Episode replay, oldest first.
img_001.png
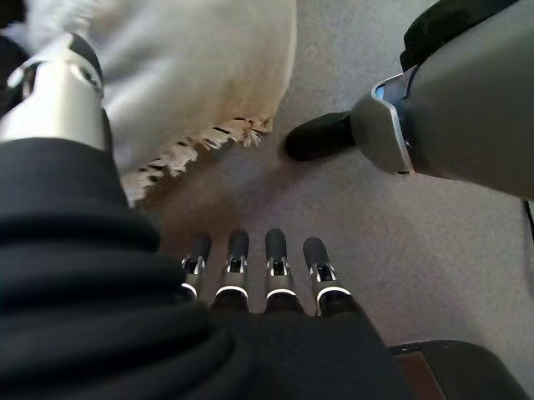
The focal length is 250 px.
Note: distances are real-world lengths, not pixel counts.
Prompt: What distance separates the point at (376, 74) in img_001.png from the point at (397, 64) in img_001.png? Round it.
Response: 3 cm.

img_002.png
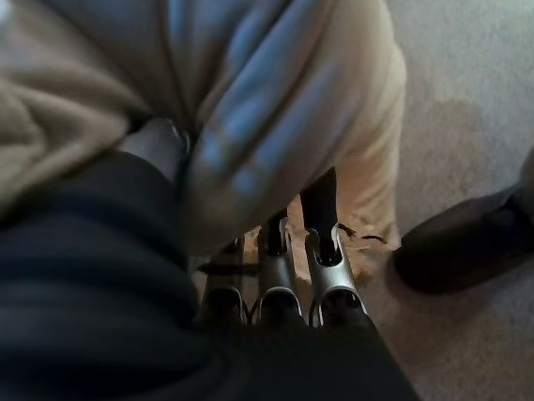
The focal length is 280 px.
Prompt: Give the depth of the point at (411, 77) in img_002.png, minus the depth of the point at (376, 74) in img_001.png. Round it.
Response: -7 cm.

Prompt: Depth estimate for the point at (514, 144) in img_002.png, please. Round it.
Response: 26 cm.

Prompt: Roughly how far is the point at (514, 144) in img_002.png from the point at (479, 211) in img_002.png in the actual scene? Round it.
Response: 6 cm.

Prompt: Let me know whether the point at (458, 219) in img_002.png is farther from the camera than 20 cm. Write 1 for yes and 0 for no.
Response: 1

